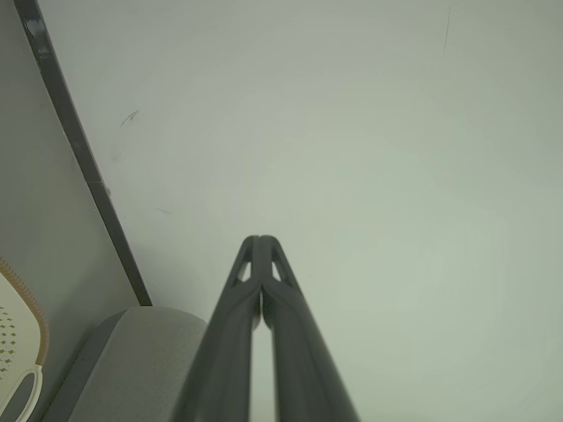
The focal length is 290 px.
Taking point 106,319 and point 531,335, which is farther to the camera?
point 531,335

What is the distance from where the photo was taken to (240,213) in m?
0.827

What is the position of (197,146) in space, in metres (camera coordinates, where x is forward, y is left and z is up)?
(0.740, 0.219, 0.167)

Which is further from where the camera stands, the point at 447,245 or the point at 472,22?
the point at 447,245

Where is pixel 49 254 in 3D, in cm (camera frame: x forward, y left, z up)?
(64.7, 57.0, -10.7)

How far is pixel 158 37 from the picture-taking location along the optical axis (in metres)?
0.628

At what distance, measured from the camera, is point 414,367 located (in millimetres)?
1132

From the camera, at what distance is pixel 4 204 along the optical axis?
53.2cm

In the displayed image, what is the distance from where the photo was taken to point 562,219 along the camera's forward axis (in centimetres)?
78.3

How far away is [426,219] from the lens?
83.6cm

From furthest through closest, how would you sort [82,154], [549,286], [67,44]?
1. [549,286]
2. [82,154]
3. [67,44]

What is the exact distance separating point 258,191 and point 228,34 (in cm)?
38.1

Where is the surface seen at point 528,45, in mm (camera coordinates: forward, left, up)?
(651, -555, 374)

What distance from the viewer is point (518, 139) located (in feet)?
2.487

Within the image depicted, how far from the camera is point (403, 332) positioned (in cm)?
104.4

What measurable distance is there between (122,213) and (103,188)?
0.285 feet

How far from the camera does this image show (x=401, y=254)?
2.932ft

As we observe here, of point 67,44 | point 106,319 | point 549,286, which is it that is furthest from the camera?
point 549,286

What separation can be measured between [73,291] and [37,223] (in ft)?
0.722

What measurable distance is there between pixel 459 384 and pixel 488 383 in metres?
0.132

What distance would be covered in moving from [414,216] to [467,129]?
259 millimetres

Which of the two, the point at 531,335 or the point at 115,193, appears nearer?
the point at 115,193

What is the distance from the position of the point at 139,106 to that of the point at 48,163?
10.47 inches
